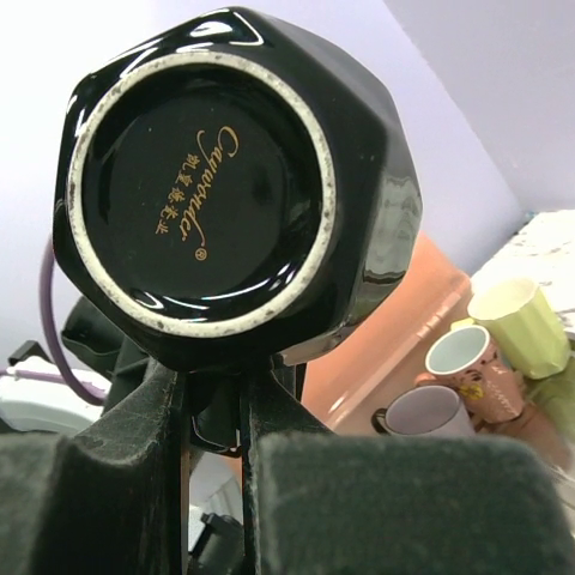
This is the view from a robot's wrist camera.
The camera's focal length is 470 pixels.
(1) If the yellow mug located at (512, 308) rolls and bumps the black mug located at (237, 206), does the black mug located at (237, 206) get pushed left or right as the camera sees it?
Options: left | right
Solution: left
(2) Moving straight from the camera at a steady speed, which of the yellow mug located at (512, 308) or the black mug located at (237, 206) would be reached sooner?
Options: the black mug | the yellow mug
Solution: the black mug
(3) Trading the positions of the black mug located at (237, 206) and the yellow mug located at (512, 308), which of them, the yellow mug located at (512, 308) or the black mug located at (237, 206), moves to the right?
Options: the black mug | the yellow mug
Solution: the black mug
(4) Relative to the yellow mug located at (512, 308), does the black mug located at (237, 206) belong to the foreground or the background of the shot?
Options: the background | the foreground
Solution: the foreground
